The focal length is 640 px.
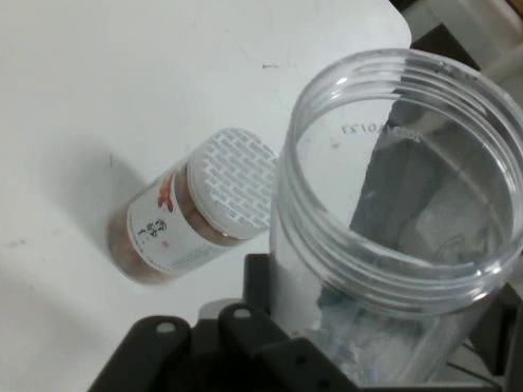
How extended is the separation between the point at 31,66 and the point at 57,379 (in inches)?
8.39

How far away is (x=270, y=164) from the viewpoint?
1.258 ft

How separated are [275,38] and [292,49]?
0.021 meters

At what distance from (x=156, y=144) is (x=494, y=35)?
34.15 inches

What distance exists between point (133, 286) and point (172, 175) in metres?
0.098

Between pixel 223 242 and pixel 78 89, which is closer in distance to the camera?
pixel 223 242

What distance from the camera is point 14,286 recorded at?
382mm

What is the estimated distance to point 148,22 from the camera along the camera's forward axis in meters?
0.530

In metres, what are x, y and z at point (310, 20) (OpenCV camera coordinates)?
(0.051, -0.184, 0.674)

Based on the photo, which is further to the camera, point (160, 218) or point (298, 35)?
point (298, 35)

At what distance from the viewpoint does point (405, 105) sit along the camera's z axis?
0.606ft

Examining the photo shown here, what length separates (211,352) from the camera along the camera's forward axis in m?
0.138

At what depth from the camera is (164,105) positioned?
0.507 metres

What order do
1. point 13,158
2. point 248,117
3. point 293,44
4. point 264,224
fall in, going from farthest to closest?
point 293,44 > point 248,117 > point 13,158 > point 264,224

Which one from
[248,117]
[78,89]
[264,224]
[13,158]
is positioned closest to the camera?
[264,224]

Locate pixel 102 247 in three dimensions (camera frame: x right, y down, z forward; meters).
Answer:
(-0.106, 0.034, 0.427)

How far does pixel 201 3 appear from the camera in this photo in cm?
57.9

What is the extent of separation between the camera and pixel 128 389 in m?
0.116

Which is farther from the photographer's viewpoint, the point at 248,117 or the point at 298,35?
the point at 298,35

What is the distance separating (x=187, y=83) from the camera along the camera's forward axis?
0.532 metres

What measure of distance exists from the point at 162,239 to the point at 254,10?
0.319m

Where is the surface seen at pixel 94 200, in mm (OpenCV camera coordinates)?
(-114, 3, 436)

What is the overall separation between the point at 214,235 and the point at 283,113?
0.846 feet
